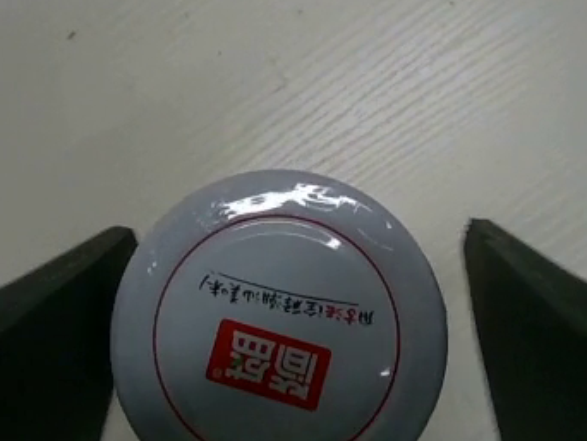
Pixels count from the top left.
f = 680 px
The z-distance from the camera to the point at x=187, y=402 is 0.123 metres.
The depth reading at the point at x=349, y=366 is 0.121 metres.
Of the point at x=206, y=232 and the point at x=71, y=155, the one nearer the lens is the point at x=206, y=232.
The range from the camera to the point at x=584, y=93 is 0.213 metres.
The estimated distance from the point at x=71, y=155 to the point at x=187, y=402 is 0.128 metres.
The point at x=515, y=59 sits 0.215 metres from the camera.
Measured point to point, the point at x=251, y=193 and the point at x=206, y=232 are 0.011 metres apart.
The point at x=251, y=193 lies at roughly 0.124 metres from the camera.
